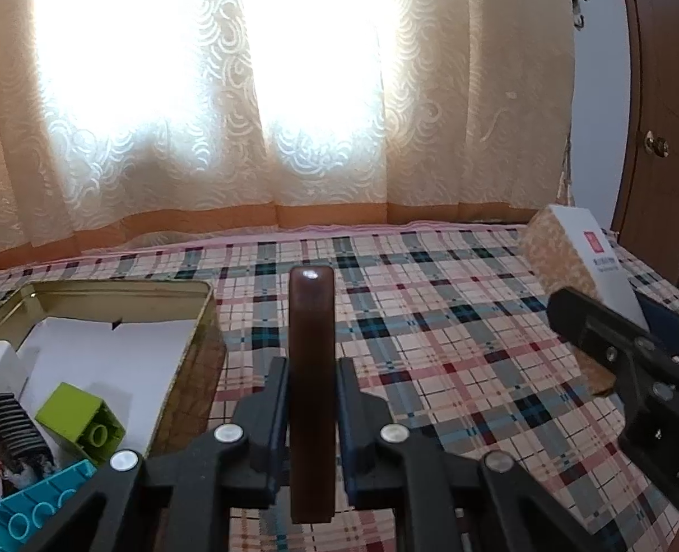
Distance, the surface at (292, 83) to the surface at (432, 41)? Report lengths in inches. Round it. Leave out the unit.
7
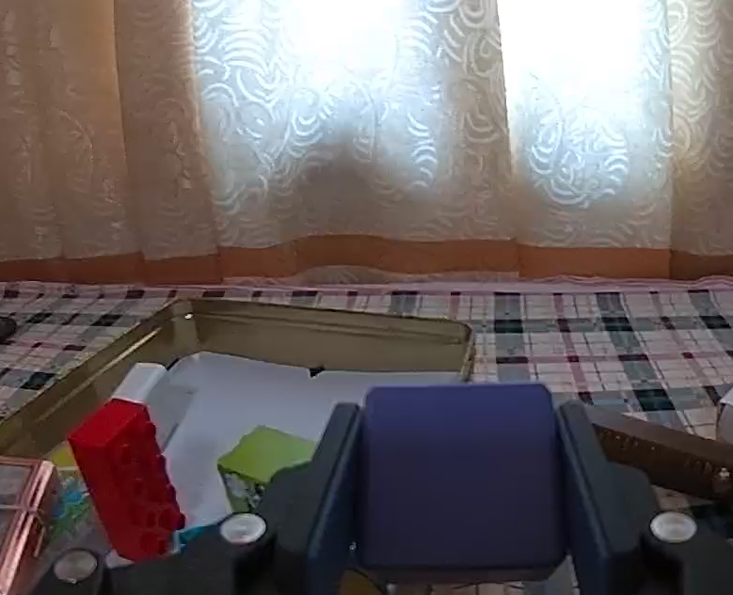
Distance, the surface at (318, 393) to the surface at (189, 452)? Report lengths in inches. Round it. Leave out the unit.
3
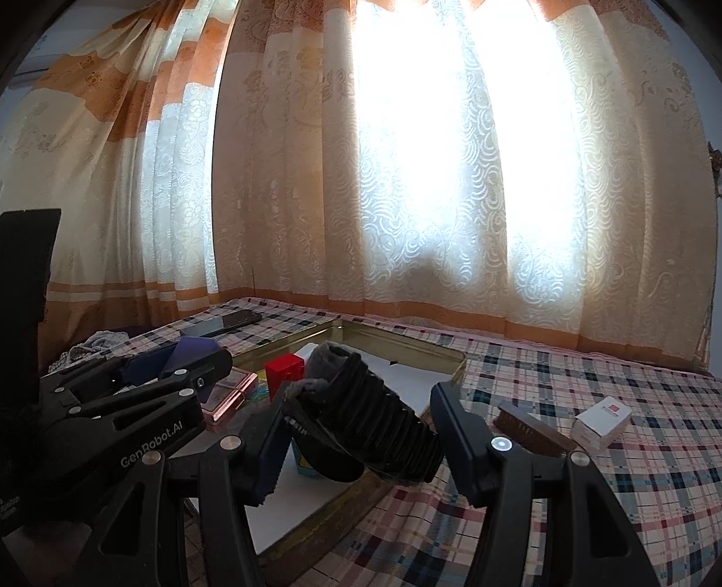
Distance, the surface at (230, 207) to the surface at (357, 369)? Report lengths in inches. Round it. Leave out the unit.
27
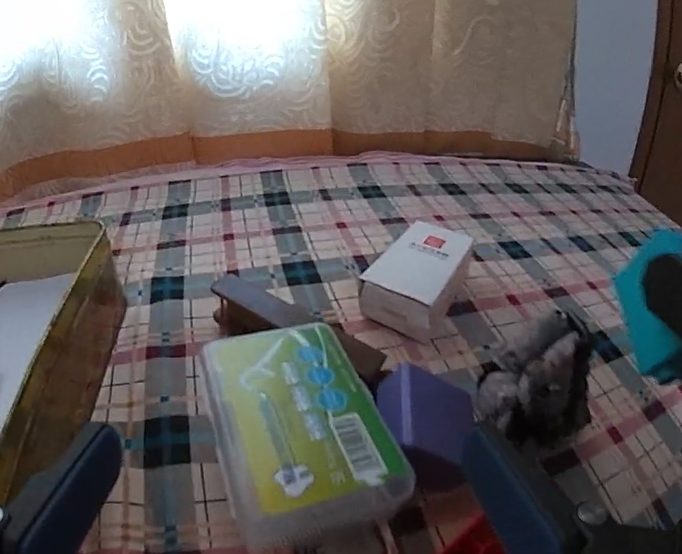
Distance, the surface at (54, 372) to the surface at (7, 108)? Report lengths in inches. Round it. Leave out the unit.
14
